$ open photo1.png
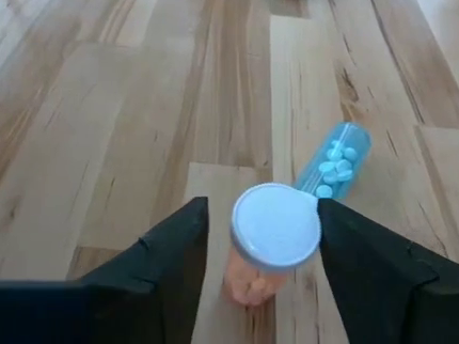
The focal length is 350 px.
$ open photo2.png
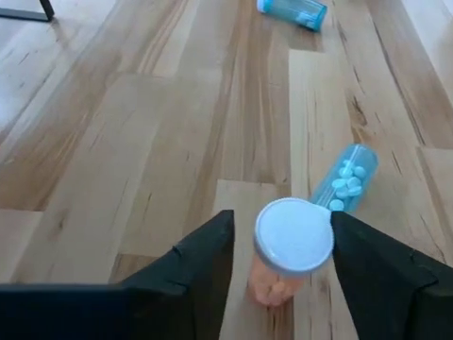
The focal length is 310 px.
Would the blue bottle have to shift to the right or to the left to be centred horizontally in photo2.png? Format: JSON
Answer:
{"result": "left"}
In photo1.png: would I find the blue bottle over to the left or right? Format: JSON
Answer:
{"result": "right"}
